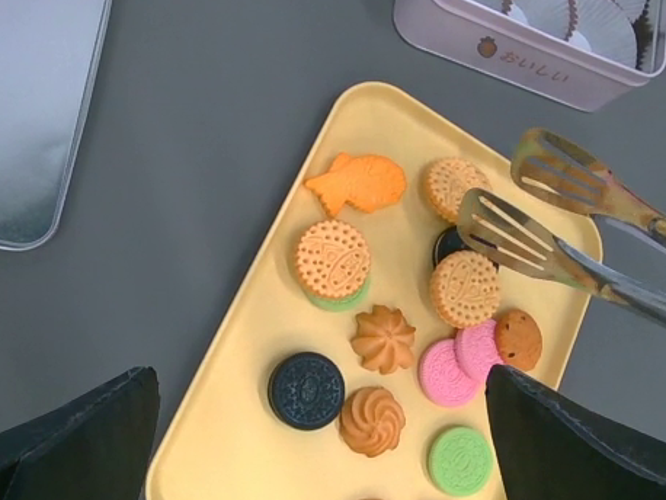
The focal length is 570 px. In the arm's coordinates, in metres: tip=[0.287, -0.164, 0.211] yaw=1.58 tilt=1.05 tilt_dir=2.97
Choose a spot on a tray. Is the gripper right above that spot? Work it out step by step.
Tray: at (249, 492)
Where the gripper would land: (229, 389)
Error right in the image ~ 0.012 m
Error up in the image ~ -0.058 m
Image right, in the arm's axes = (cos(yaw), sin(yaw)) = (cos(1.58), sin(1.58)) = (-0.009, 1.000)
Image up, in the arm's axes = (-sin(yaw), cos(yaw)) = (-1.000, -0.009)
Move = error right * image right + error up * image up = 0.012 * (-0.009, 1.000) + (-0.058) * (-1.000, -0.009) = (0.058, 0.013) m
New position = tip + move = (0.287, -0.164) + (0.058, 0.013) = (0.345, -0.151) m
Length of the move = sqrt(0.058**2 + 0.013**2) = 0.059 m
Lined up (within 0.02 m)? 0.059 >= 0.02, so no
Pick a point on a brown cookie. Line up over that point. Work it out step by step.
Brown cookie: at (518, 336)
Where the gripper would land: (229, 389)
Error right in the image ~ 0.187 m
Error up in the image ~ 0.034 m
Image right, in the arm's axes = (cos(yaw), sin(yaw)) = (cos(1.58), sin(1.58)) = (-0.009, 1.000)
Image up, in the arm's axes = (-sin(yaw), cos(yaw)) = (-1.000, -0.009)
Move = error right * image right + error up * image up = 0.187 * (-0.009, 1.000) + 0.034 * (-1.000, -0.009) = (-0.036, 0.187) m
New position = tip + move = (0.287, -0.164) + (-0.036, 0.187) = (0.251, 0.023) m
Length of the move = sqrt((-0.036)**2 + 0.187**2) = 0.190 m
Already lined up (within 0.02 m)? 0.190 >= 0.02, so no
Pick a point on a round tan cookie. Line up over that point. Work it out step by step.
Round tan cookie: at (463, 284)
Where the gripper would land: (229, 389)
Error right in the image ~ 0.141 m
Error up in the image ~ 0.065 m
Image right, in the arm's axes = (cos(yaw), sin(yaw)) = (cos(1.58), sin(1.58)) = (-0.009, 1.000)
Image up, in the arm's axes = (-sin(yaw), cos(yaw)) = (-1.000, -0.009)
Move = error right * image right + error up * image up = 0.141 * (-0.009, 1.000) + 0.065 * (-1.000, -0.009) = (-0.066, 0.140) m
New position = tip + move = (0.287, -0.164) + (-0.066, 0.140) = (0.221, -0.024) m
Length of the move = sqrt((-0.066)**2 + 0.140**2) = 0.155 m
Already lined up (within 0.02 m)? 0.155 >= 0.02, so no
